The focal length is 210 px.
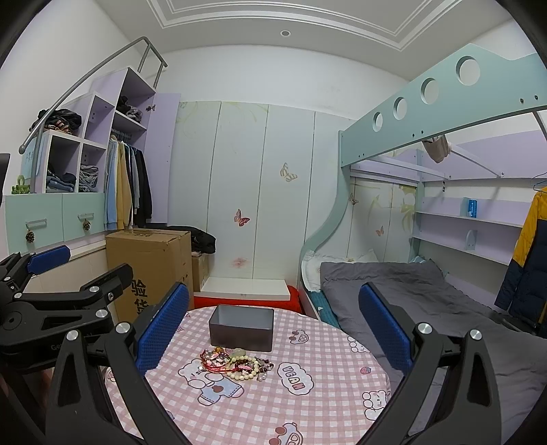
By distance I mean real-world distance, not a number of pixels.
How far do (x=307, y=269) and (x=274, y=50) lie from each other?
79.77 inches

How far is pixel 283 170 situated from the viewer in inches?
64.26

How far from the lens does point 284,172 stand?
5.361ft

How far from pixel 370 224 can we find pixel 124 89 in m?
2.402

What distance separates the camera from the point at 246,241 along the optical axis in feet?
5.482

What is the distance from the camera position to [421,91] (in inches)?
23.69

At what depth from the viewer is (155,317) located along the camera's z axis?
77 mm

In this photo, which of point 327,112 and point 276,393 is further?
point 327,112

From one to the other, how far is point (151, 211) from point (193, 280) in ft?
2.090

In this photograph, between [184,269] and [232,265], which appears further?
[232,265]

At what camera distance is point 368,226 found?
172.1 cm

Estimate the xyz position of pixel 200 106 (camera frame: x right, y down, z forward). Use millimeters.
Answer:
(-607, -984, 1525)

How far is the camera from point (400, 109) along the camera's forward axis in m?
1.231

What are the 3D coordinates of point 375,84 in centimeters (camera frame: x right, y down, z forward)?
(105.6, -142.0, 163.7)

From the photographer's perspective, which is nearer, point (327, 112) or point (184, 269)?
point (184, 269)

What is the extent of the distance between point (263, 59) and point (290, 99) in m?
0.517

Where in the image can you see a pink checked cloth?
[328, 404]

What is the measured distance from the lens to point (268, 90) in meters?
1.573
